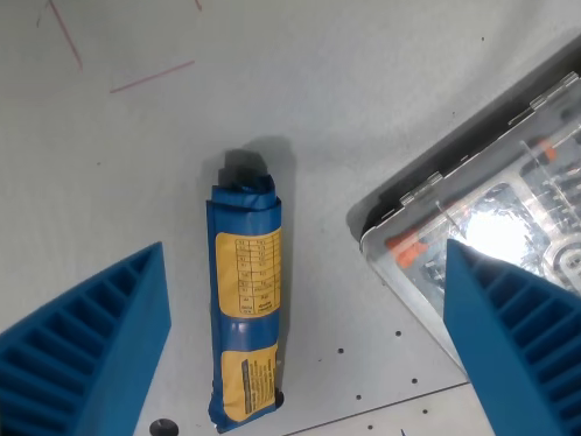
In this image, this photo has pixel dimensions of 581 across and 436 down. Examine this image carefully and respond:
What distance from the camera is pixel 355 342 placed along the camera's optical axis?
1.371ft

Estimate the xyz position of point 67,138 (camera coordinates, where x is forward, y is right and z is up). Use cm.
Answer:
(36.9, -11.4, 4.1)

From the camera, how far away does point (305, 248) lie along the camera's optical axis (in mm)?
394

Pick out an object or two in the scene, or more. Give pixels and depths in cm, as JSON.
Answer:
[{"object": "blue bag", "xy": [246, 317], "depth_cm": 37.7}, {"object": "worktop", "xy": [400, 114], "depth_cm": 36.4}]

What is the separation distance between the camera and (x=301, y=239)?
39.1cm

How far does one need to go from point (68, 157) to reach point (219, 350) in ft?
0.430

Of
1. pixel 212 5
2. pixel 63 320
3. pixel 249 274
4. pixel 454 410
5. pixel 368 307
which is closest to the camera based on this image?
pixel 63 320

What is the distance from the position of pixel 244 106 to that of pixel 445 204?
0.376 ft

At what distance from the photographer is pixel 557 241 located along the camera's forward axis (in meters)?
0.371

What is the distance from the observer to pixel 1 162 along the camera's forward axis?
37.3cm

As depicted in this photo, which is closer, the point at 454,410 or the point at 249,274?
the point at 249,274

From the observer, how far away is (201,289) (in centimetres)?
40.3

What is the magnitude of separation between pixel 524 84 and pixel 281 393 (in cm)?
22.7

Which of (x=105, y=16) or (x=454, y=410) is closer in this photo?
(x=105, y=16)

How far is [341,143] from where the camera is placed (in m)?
0.370

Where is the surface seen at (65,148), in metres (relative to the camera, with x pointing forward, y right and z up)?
(0.371, -0.115, 0.036)

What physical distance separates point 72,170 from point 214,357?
129mm

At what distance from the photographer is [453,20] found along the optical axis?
346 mm
